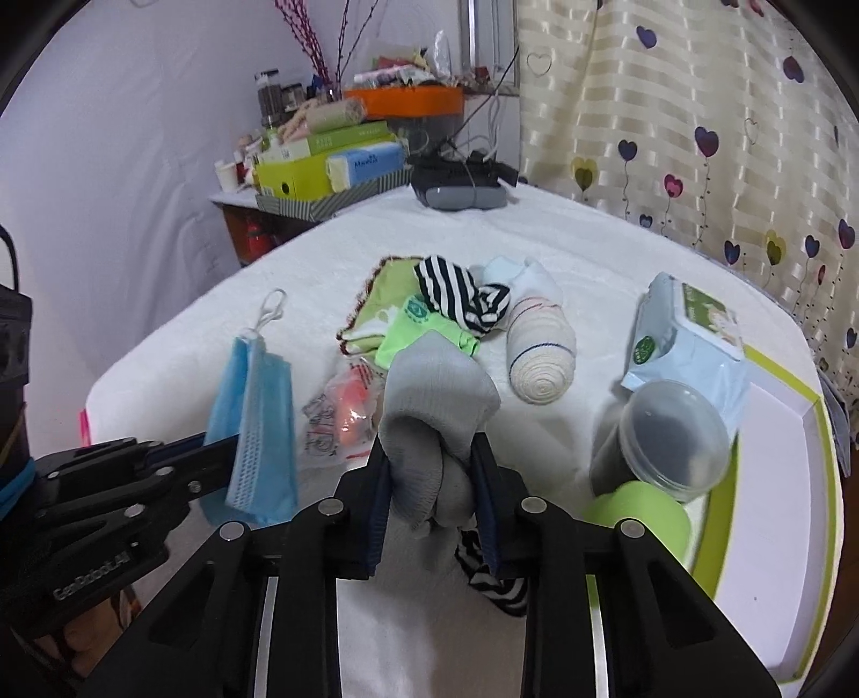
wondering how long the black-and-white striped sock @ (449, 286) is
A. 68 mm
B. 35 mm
A
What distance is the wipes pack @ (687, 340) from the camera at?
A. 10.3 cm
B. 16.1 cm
B
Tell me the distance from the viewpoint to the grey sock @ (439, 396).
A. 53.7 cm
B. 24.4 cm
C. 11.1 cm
C
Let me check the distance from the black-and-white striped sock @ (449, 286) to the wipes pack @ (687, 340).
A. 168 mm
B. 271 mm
A
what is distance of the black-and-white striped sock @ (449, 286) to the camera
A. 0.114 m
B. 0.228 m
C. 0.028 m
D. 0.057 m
B
